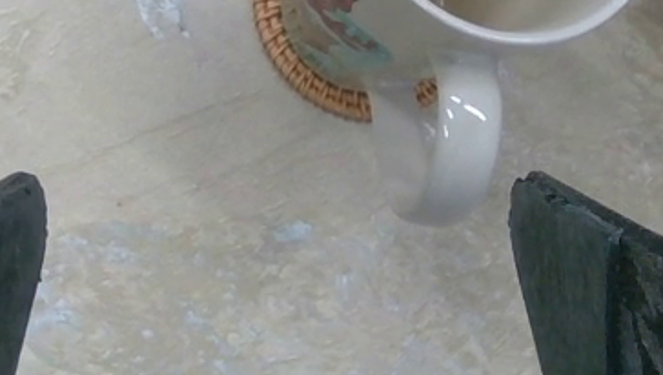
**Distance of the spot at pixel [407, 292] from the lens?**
34 cm or so.

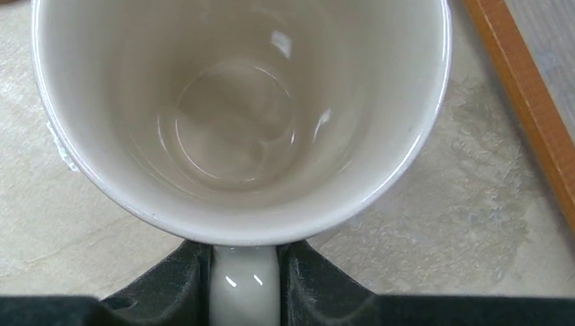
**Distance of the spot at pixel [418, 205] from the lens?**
25 cm or so.

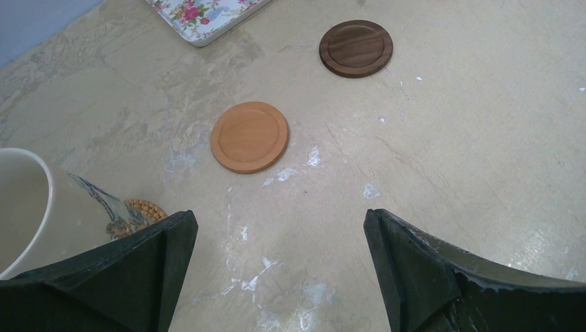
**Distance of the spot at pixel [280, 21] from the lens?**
41 cm or so.

